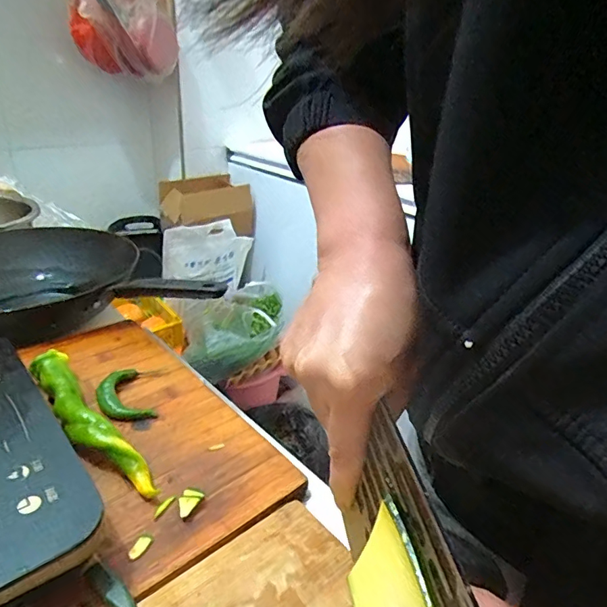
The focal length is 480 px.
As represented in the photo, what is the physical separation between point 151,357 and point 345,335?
1.348ft

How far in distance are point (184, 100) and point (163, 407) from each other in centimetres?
122.1

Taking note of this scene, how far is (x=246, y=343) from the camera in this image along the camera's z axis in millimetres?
1292

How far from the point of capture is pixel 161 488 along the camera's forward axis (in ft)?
1.336

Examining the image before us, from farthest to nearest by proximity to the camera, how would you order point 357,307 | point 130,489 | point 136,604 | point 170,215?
point 170,215
point 130,489
point 136,604
point 357,307

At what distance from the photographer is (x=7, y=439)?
366 mm

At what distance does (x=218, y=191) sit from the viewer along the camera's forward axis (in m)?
1.659

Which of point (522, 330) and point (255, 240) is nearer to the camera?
point (522, 330)

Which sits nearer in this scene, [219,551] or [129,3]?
[219,551]

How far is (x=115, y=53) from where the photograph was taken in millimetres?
1140

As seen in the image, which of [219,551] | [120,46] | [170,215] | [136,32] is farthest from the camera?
[170,215]

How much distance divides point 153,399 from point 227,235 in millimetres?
1128

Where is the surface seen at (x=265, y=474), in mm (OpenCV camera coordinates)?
(-33, 151, 423)

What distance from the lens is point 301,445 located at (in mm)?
1391

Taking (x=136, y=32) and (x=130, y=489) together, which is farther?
(x=136, y=32)

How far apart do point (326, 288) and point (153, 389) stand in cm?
33.0

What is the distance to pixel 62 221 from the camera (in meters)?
1.185

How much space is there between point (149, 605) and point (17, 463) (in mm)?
141

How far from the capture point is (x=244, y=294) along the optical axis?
1.479 m

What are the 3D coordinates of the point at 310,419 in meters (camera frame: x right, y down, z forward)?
(0.022, 0.352, 1.445)

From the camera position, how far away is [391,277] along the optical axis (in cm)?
24.8

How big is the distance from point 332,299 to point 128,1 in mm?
1410

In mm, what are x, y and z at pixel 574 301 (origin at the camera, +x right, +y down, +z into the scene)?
(94, -1, 165)
